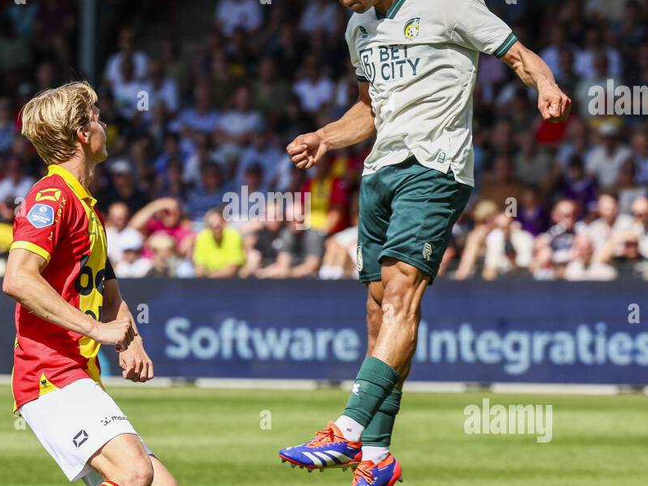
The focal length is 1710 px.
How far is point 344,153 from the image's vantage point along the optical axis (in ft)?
69.4

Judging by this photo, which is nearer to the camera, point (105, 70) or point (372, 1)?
point (372, 1)

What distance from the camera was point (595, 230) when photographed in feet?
64.7

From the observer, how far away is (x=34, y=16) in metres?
26.1

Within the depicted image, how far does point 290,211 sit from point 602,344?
419cm

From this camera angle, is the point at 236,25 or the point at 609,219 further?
the point at 236,25

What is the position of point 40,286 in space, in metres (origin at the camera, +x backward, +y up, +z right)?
(-6.78, -0.17, -1.13)

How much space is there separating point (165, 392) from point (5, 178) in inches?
194

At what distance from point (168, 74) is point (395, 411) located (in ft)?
54.9

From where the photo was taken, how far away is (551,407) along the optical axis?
58.3ft

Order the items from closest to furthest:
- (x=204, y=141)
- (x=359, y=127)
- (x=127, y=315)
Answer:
(x=127, y=315), (x=359, y=127), (x=204, y=141)

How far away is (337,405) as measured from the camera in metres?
17.4

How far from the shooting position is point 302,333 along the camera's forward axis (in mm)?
19266

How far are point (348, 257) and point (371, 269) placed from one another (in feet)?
37.7

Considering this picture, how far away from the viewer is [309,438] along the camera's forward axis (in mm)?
14743

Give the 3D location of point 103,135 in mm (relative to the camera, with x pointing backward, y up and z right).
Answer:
(-7282, 460, -942)

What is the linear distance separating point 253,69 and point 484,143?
4090 millimetres

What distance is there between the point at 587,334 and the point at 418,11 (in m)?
11.2

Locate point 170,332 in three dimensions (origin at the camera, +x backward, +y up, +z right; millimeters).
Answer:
(-19435, -1021, -1747)

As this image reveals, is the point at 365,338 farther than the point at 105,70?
No

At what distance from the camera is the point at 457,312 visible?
18981mm

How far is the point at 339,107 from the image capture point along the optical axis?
22.5 m

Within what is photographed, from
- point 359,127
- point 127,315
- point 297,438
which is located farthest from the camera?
point 297,438
